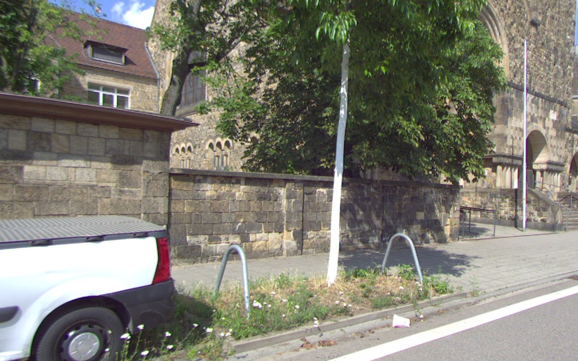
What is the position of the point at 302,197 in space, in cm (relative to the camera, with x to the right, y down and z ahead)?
(32, 38, 979)

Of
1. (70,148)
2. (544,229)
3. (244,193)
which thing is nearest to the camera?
(70,148)

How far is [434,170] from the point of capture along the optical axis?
12.4 m

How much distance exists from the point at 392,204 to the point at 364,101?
546cm

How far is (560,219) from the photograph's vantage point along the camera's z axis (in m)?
18.4

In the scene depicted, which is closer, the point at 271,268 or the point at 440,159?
the point at 271,268

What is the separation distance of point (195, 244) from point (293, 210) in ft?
7.50

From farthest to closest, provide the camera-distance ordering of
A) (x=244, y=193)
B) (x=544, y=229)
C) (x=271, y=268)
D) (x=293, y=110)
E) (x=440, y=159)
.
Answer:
(x=544, y=229) > (x=293, y=110) > (x=440, y=159) > (x=244, y=193) > (x=271, y=268)

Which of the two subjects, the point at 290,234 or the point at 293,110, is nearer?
the point at 290,234

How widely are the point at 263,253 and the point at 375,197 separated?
3527mm

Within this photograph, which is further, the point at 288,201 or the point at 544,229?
the point at 544,229

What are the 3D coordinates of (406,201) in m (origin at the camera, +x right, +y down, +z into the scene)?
(3.26, 0.57, 11.91)

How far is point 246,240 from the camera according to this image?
900 centimetres

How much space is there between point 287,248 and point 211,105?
3323 mm

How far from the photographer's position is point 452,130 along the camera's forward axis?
1216 cm

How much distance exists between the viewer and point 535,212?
19187 millimetres

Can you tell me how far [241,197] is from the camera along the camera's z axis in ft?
29.6

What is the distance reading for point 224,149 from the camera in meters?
25.5

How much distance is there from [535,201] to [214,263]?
16589 millimetres

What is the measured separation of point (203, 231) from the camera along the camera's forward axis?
848 centimetres

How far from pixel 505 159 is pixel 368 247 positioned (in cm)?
1454

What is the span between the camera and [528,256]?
407 inches

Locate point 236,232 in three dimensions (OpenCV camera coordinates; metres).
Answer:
(-1.03, 1.02, 8.88)
